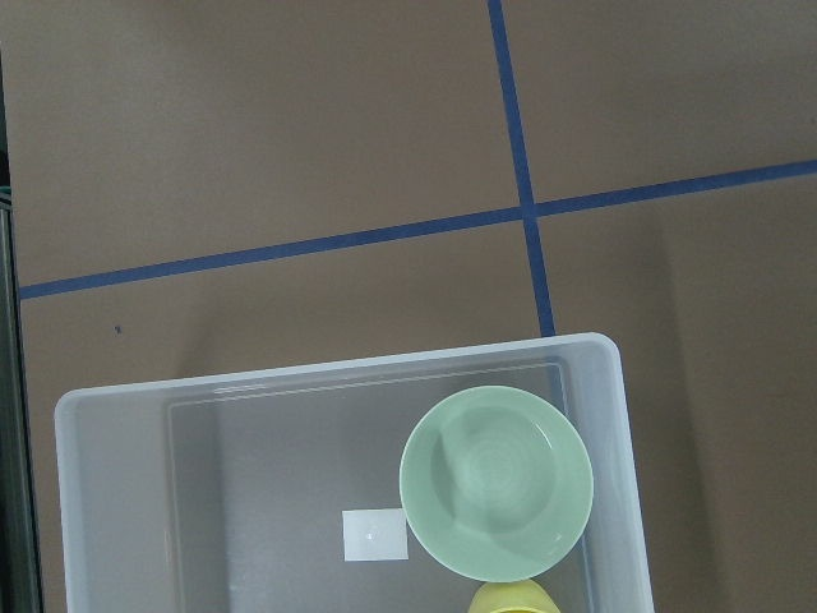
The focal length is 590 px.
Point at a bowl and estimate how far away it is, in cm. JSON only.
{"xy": [494, 465], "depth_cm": 41.2}
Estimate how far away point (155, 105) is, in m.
0.464
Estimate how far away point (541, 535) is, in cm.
39.0
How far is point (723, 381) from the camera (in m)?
0.405
